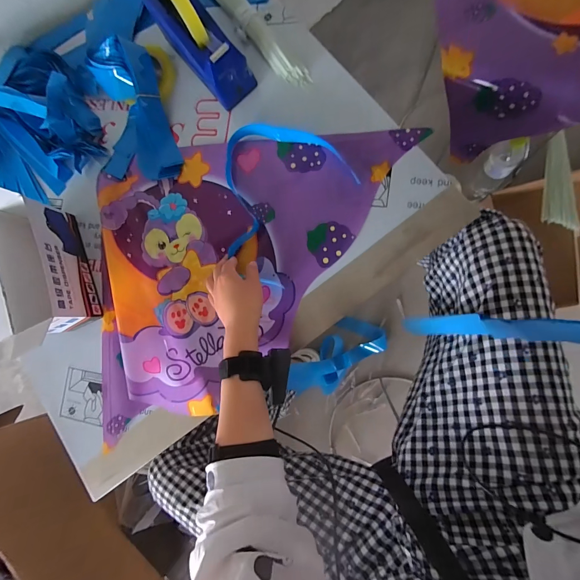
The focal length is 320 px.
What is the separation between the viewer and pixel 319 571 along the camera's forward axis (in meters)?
0.282

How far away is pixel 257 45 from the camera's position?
1.817 ft

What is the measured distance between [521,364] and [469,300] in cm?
10.0

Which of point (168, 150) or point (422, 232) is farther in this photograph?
point (168, 150)

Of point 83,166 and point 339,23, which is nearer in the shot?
point 83,166

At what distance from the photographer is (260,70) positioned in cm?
56.8

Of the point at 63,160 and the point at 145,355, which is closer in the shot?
the point at 145,355

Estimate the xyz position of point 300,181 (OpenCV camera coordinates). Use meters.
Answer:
(0.017, -0.180, 0.526)

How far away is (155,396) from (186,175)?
0.383 metres

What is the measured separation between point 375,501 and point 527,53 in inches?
28.46

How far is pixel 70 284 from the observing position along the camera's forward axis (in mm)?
523

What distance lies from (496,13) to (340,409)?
0.930m

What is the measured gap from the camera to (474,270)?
1.465ft

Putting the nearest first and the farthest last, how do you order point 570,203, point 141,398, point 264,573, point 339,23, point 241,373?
point 264,573, point 241,373, point 141,398, point 570,203, point 339,23

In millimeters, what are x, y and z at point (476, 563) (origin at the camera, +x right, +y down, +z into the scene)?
(196, 288, 341)

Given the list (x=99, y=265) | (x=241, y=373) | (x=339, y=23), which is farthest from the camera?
(x=339, y=23)

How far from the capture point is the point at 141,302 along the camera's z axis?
1.727ft

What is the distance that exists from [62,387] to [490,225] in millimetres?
763

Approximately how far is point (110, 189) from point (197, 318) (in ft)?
0.959

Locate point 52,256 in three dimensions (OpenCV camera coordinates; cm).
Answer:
(-39.0, -5.5, 50.4)

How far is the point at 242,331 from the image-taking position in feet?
1.306

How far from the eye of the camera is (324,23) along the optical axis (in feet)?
3.388

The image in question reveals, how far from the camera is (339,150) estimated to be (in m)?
0.515
